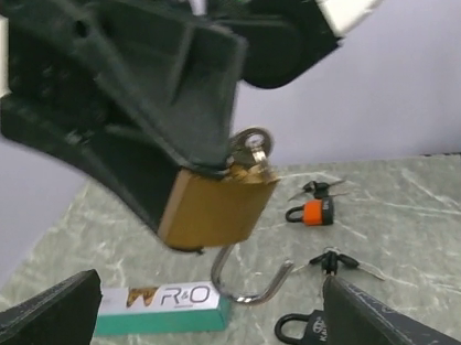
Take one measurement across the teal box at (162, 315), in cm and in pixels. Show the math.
Actual size: about 5.8 cm
Edges: (161, 286), (163, 332)
Apparent size = sqrt((163 - 161)^2 + (332 - 286)^2) = 46 px
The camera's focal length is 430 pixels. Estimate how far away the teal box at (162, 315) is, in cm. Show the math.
Distance from the camera = focal length * actual size / apparent size = 430 * 5.8 / 46 = 54.2 cm
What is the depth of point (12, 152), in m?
0.73
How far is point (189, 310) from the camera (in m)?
0.52
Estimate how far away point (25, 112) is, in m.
0.19
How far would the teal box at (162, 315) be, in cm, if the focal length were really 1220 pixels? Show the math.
Distance from the camera = focal length * actual size / apparent size = 1220 * 5.8 / 46 = 153.8 cm
